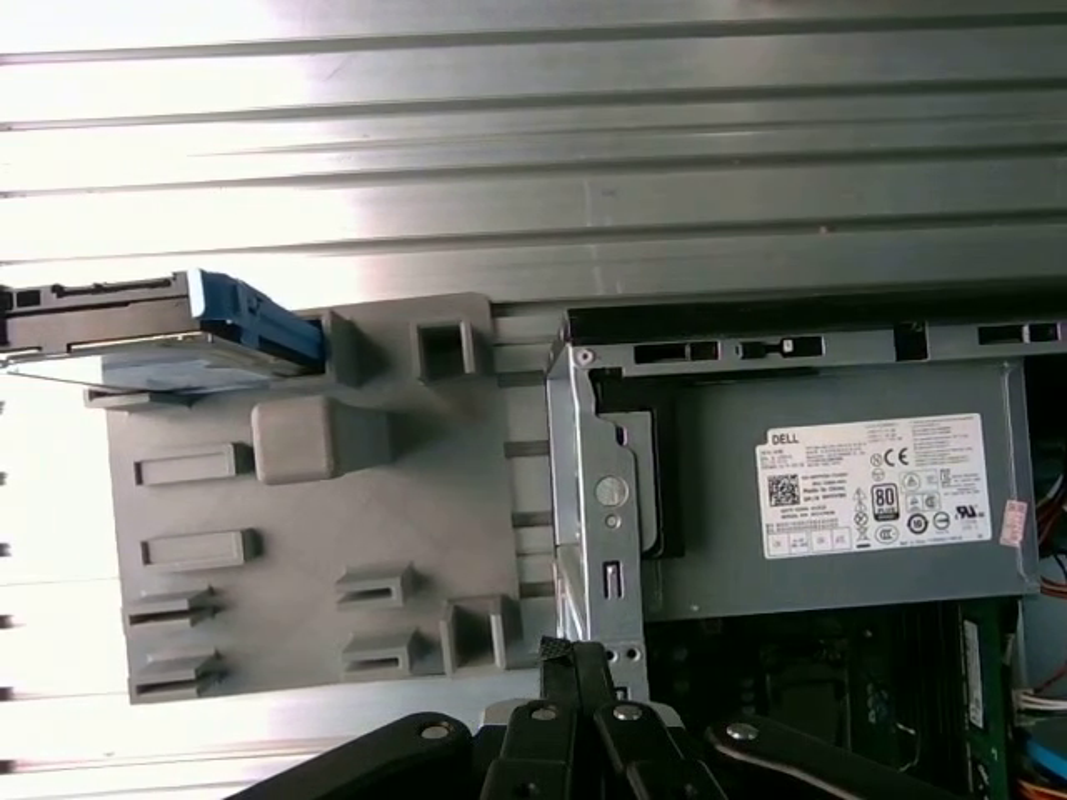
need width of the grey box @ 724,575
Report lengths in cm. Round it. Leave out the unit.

8

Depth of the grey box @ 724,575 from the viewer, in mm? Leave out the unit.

214

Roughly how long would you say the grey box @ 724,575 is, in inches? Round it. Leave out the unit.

5

